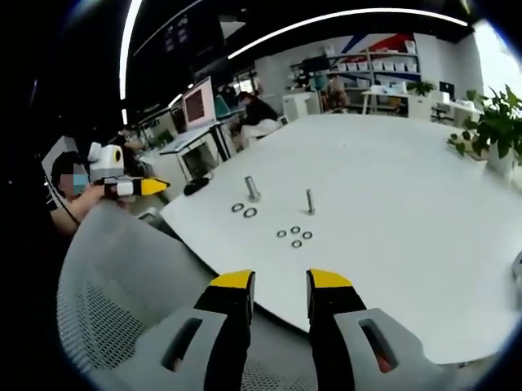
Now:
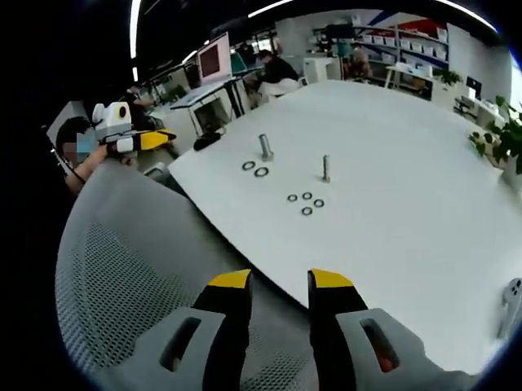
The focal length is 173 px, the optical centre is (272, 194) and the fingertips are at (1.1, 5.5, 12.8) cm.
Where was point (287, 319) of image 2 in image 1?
[287, 345]
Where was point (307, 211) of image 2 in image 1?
[296, 244]
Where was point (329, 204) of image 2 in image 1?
[317, 234]
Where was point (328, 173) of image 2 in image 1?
[313, 205]
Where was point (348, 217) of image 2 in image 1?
[337, 243]
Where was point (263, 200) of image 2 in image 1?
[253, 239]
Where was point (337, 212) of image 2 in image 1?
[325, 239]
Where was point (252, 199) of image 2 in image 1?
[243, 239]
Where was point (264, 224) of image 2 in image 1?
[256, 260]
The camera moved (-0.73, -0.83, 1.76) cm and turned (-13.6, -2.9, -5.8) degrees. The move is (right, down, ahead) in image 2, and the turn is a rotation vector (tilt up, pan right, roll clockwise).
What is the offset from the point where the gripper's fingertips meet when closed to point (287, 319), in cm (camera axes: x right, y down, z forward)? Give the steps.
Match in image 1: (287, 345)
Lens distortion: too large to triangulate
Depth by eye: about 19.1 cm
Right of the camera: about 2.0 cm
Down from the camera: about 17.2 cm
Offset = (right, down, depth) - fingertips = (2.0, 17.2, 19.1) - (1.1, 5.5, 12.8) = (0.9, 11.7, 6.3) cm
Between the fingers? no
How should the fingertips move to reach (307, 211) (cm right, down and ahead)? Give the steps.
Match in image 1: (296, 244)
Lens distortion: small
With the camera's turn undone = (296, 244) rotated by (13.6, 2.9, 5.8) degrees = (301, 204)
Disparity in y = 204 - 211 = -7 px, too small to triangulate
Depth by eye: about 30.4 cm
Right of the camera = (x - centre x) * depth / focal length = (307 - 272) * 30.4 / 173 = 6.2 cm
Down from the camera = (y - centre y) * depth / focal length = (211 - 194) * 30.4 / 173 = 3.0 cm
Offset = (right, down, depth) - fingertips = (6.2, 3.0, 30.4) - (1.1, 5.5, 12.8) = (5.1, -2.5, 17.6) cm
Between the fingers? no
